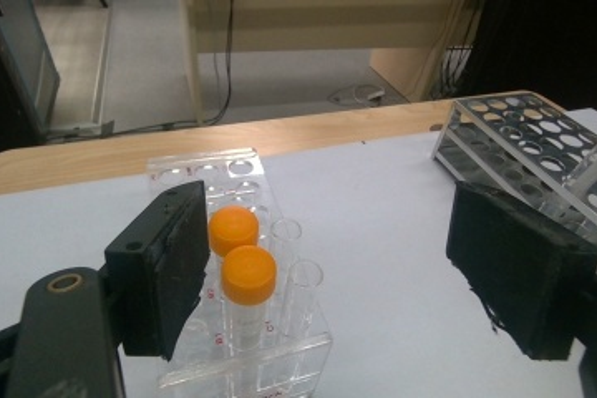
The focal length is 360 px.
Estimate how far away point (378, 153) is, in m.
0.408
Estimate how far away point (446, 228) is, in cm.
33.1
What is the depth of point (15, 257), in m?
0.268
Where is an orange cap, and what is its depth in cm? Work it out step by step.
Location: (249, 269)
Edge pixels: (248, 246), (248, 304)
Apparent span = 304 − 246 = 58 px
Real span ≈ 2.2 cm
Distance from the camera = focal length × real span ÷ apparent span = 360 × 2.2 ÷ 58 = 13.7 cm
